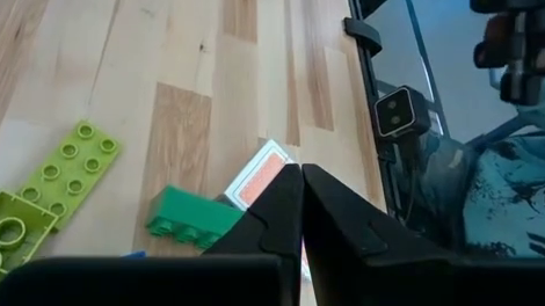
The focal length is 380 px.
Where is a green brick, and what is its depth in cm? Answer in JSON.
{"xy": [191, 218], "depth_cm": 23.1}
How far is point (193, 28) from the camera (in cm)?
34.0
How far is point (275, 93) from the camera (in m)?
0.357
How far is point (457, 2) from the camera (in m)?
3.125
